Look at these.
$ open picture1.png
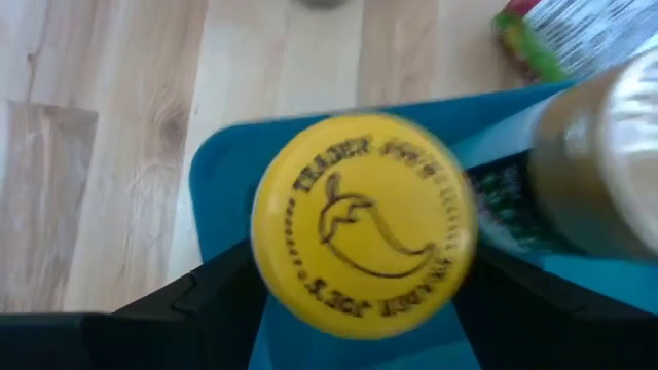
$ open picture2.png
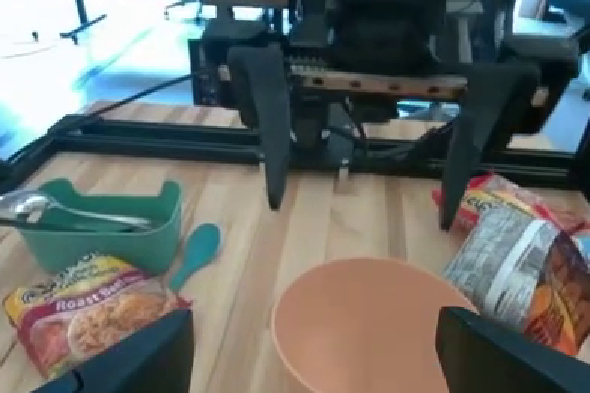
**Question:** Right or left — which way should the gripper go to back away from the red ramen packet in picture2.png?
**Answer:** right

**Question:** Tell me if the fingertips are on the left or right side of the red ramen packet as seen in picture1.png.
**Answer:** left

